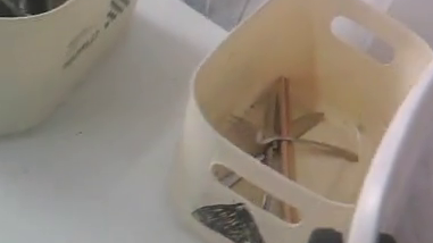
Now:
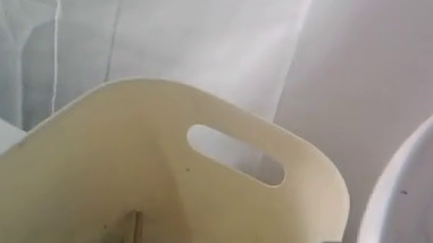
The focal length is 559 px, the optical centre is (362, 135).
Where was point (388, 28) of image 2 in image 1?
out of view
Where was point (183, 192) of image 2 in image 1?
[319, 65]
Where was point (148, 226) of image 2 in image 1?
[292, 87]
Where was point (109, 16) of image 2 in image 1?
out of view
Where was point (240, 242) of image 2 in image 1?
[354, 105]
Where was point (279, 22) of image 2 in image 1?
out of view
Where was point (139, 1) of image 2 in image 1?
out of view
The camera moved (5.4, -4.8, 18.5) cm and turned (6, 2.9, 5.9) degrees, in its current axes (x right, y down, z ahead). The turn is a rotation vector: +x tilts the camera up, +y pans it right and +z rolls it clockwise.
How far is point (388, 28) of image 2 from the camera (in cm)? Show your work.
In image 1: out of view, so can't triangulate
Depth ≈ 40.5 cm
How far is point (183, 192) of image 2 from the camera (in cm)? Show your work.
In image 1: (319, 65)
Lens distortion: small
Corrected for the turn = (319, 65) rotated by (-6, -2.9, -5.9) degrees = (287, 130)
Shift in x = 287 - 183 = 104 px
Pixels from centre = 287 - 362 = -75 px
Depth = (focal length · move right - pixels from centre · move ahead) / shift = (559 · 5.4 - (-75) · 18.5) / 104 = (3018.6 - (-1387.5)) / 104 = 4406.1 / 104 = 42.4 cm
